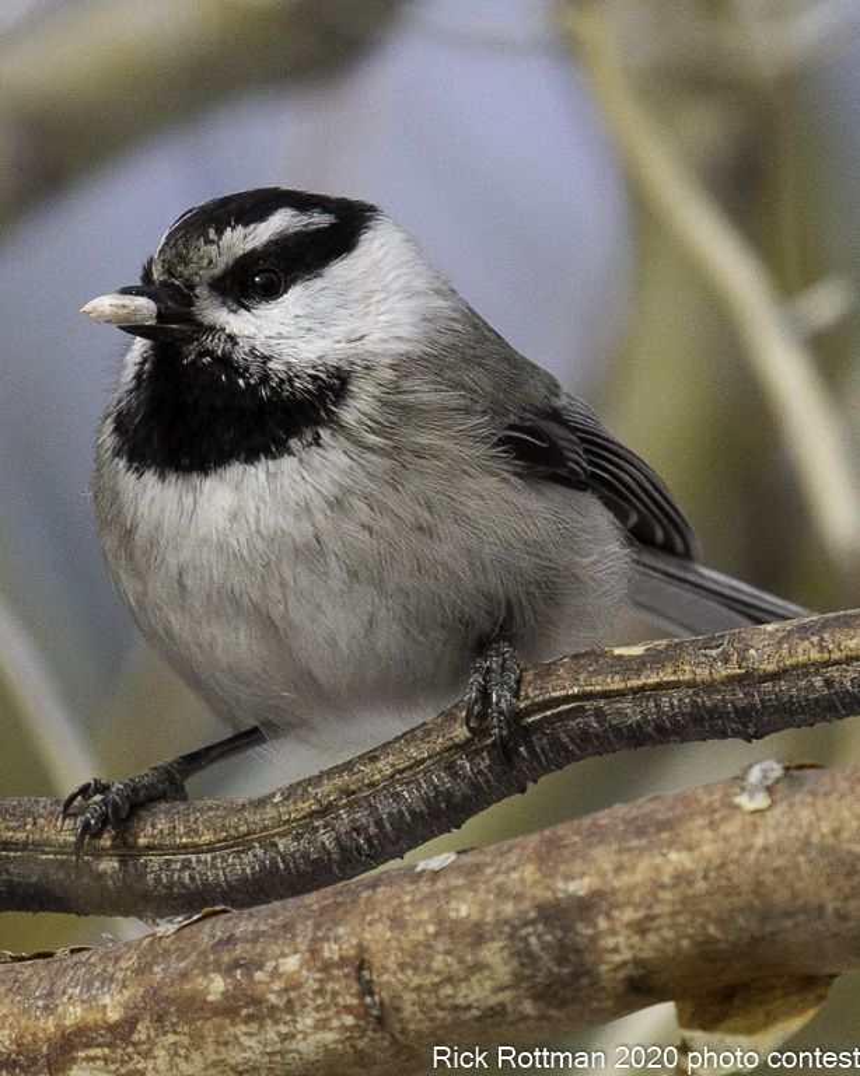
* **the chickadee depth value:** 221 mm
